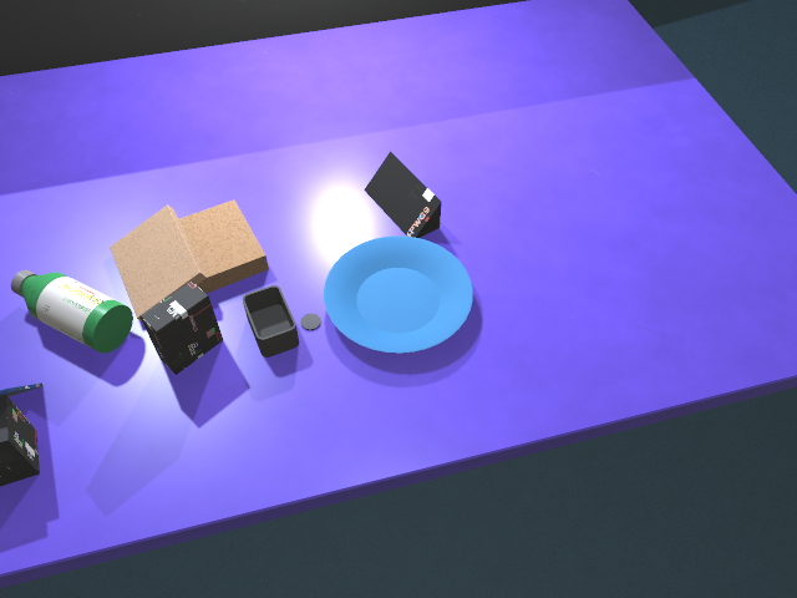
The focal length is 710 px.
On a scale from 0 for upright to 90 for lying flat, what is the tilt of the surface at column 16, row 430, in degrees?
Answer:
0 degrees
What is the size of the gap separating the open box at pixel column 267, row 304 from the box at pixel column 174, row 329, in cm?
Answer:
3 centimetres
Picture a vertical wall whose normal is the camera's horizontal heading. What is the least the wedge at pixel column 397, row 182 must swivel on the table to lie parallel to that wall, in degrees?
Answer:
56 degrees
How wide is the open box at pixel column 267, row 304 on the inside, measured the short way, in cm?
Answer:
4 centimetres
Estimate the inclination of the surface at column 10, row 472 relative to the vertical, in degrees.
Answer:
0 degrees
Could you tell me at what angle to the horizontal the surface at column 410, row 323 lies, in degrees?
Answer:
0 degrees
